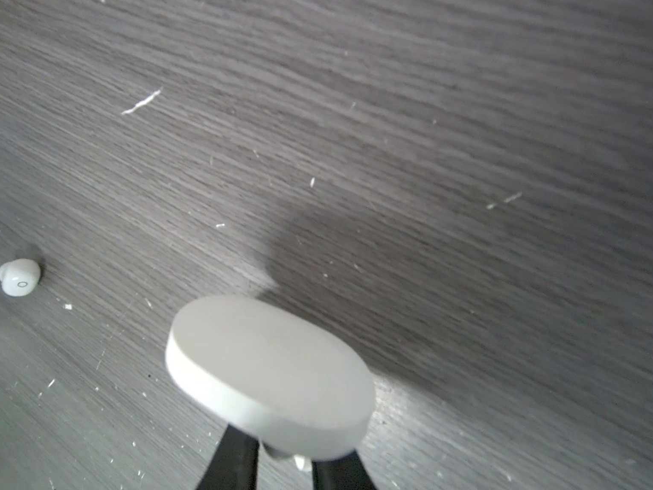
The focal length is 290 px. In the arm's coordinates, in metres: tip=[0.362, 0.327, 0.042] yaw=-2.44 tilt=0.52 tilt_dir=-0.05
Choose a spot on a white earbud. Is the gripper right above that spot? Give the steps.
White earbud: at (18, 273)
Going straight down, the gripper lands at: (305, 362)
Offset right in the image ≈ -0.159 m
Offset up in the image ≈ 0.024 m
Image right, in the arm's axes = (cos(yaw), sin(yaw)) = (cos(-2.44), sin(-2.44)) = (-0.764, -0.645)
Image up, in the arm's axes = (-sin(yaw), cos(yaw)) = (0.645, -0.764)
Move = offset right × image right + offset up × image up = -0.159 × (-0.764, -0.645) + 0.024 × (0.645, -0.764) = (0.137, 0.084) m
New position = tip + move = (0.362, 0.327) + (0.137, 0.084) = (0.499, 0.411) m
Length of the move = √(0.137² + 0.084²) = 0.161 m
Lined up (within 0.02 m)? 0.161 ≥ 0.02, so no
